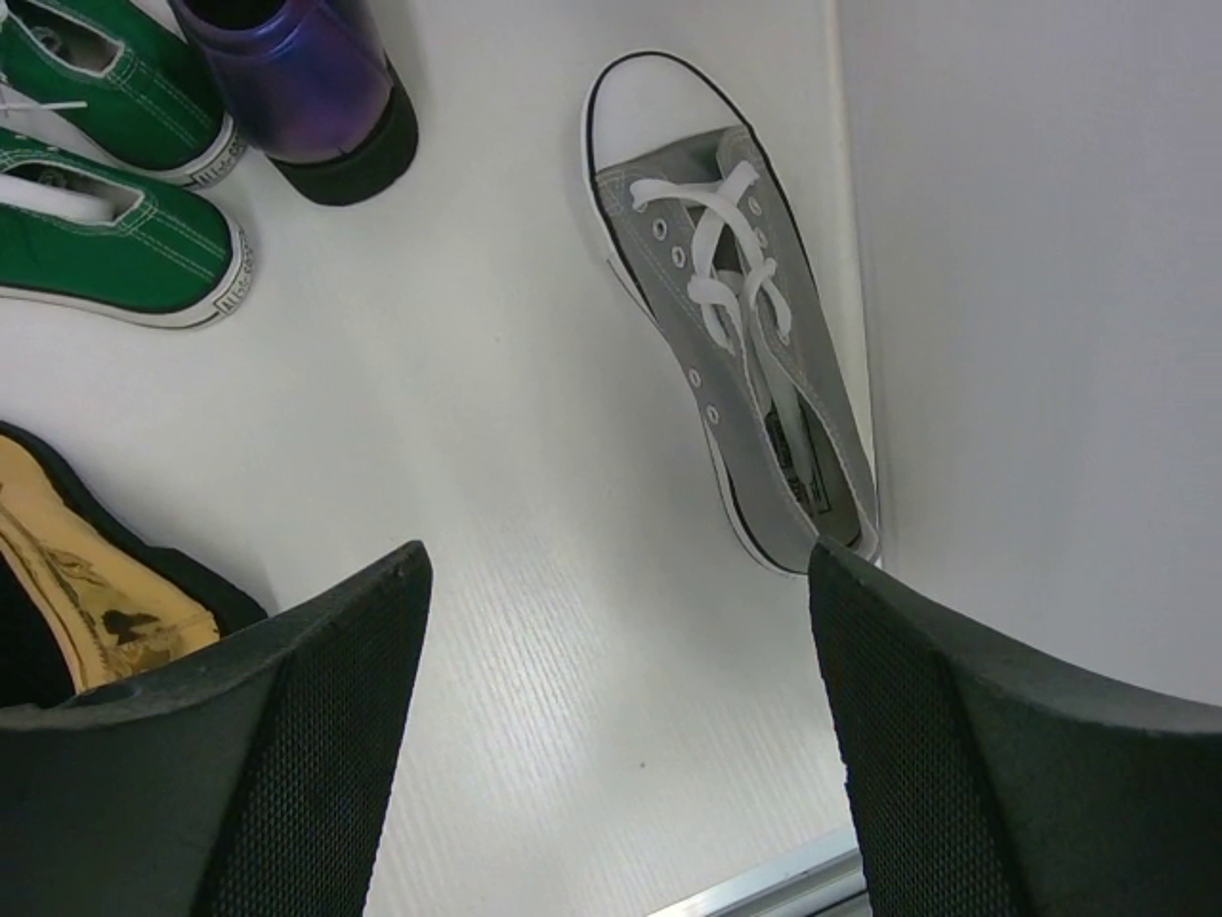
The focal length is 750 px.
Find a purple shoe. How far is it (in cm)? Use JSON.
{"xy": [312, 90], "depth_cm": 30.1}
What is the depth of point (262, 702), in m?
0.081
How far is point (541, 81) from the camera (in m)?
0.378
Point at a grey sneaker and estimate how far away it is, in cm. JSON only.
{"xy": [684, 190], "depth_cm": 30.4}
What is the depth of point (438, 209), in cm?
37.2
